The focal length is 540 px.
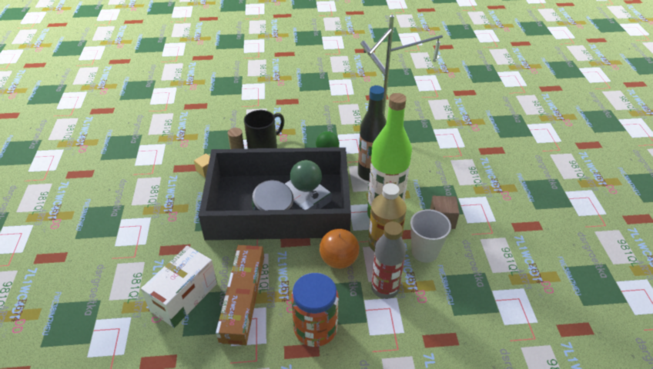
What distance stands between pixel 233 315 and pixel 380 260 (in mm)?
274

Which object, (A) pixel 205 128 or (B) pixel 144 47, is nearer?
(A) pixel 205 128

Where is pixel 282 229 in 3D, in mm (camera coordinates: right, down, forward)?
(-88, 91, 1086)

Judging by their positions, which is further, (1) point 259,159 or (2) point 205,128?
(2) point 205,128

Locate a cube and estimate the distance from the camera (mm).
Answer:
[202,164], 1217 mm

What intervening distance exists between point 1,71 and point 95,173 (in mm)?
593

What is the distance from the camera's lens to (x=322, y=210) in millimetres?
1062

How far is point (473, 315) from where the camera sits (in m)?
0.978

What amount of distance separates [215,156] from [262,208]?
7.32 inches

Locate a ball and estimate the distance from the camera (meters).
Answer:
(327,140), 1.253 meters

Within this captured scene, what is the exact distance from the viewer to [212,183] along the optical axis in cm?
114.1

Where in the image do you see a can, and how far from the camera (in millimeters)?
(272, 196), 1107 millimeters

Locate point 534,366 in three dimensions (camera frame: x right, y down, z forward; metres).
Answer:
(0.351, 0.308, 0.908)

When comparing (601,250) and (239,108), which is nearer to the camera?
(601,250)

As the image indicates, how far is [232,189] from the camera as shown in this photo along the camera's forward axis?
1205mm

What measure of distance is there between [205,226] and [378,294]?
367mm

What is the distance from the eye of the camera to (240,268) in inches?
39.67

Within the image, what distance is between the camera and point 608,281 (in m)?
1.032

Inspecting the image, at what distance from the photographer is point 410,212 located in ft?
3.805

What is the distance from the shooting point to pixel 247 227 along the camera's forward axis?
42.52 inches
